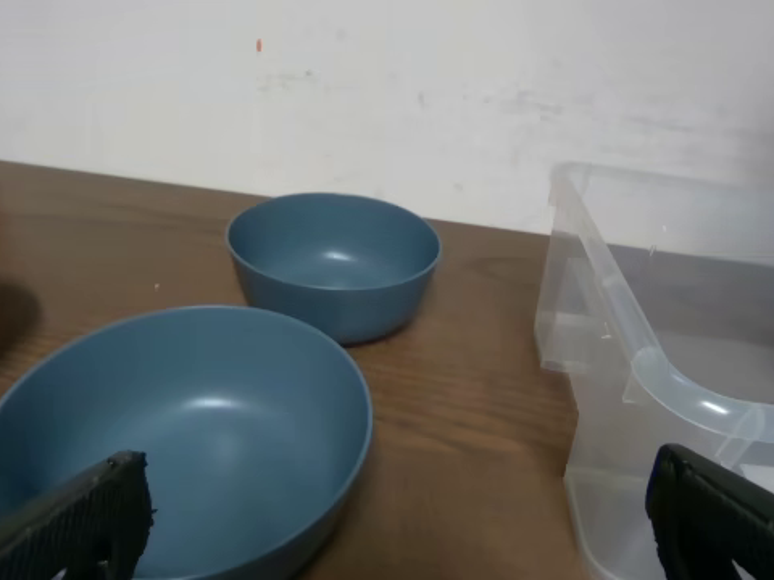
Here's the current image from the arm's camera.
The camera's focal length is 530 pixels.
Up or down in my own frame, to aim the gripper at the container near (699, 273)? down
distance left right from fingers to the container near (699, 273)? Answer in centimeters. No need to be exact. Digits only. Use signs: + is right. 25
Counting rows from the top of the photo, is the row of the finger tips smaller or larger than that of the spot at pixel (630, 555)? smaller
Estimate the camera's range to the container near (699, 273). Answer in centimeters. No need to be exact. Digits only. 42
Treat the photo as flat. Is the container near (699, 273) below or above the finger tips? above
